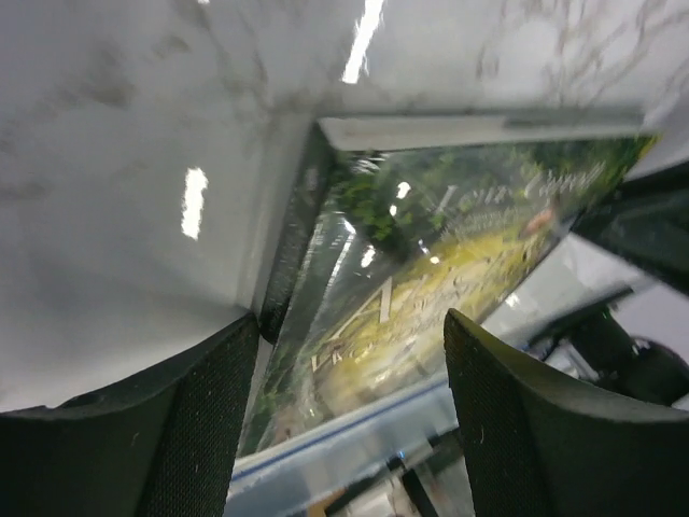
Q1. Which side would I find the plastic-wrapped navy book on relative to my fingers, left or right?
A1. Right

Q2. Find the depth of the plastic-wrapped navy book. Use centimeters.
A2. 12.2 cm

